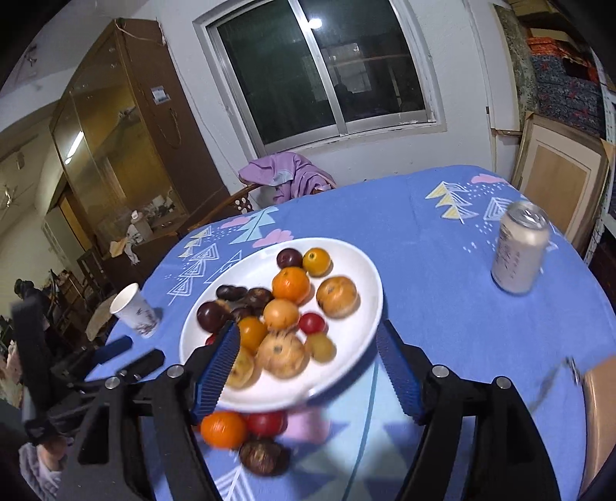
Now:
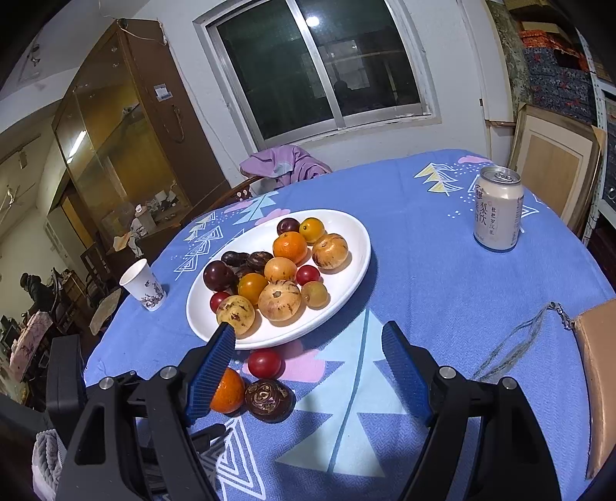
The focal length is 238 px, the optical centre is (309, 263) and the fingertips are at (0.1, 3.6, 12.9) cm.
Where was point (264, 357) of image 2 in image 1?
[263, 418]
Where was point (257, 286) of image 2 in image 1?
[256, 335]
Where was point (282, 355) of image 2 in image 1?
[284, 414]
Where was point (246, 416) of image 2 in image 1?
[244, 470]
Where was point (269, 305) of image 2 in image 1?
[269, 362]
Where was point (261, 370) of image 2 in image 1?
[260, 431]
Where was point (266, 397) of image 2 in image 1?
[263, 459]
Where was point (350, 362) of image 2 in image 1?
[357, 424]
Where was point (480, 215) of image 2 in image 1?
[502, 257]
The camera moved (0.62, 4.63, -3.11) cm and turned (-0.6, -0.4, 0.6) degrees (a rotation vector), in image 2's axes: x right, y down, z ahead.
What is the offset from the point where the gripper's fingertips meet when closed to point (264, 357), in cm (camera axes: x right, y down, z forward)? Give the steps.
Match in image 1: (263, 418)
Lens distortion: too large to triangulate
Depth ~ 20.4 cm
Right of the camera ~ -4.2 cm
Down from the camera ~ 8.7 cm
Offset = (right, down, depth) - fingertips = (-4.2, 8.7, 20.4) - (0.1, 3.6, 12.9) = (-4.3, 5.1, 7.5) cm
If I closed now, would that point be between the fingertips? no
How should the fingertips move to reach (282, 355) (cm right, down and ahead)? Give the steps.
Match in image 1: (284, 414)
Lens distortion: too large to triangulate
Depth ~ 22.7 cm
Right of the camera ~ -2.8 cm
Down from the camera ~ 9.4 cm
Offset = (right, down, depth) - fingertips = (-2.8, 9.4, 22.7) - (0.1, 3.6, 12.9) = (-2.9, 5.8, 9.8) cm
If I closed now, would that point be between the fingertips? no
